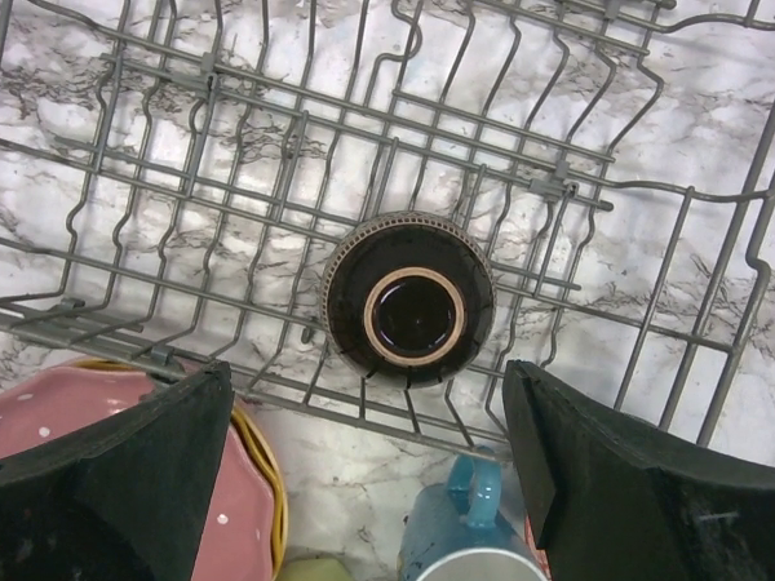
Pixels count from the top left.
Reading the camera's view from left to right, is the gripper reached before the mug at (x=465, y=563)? yes
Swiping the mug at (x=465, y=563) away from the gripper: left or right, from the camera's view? right
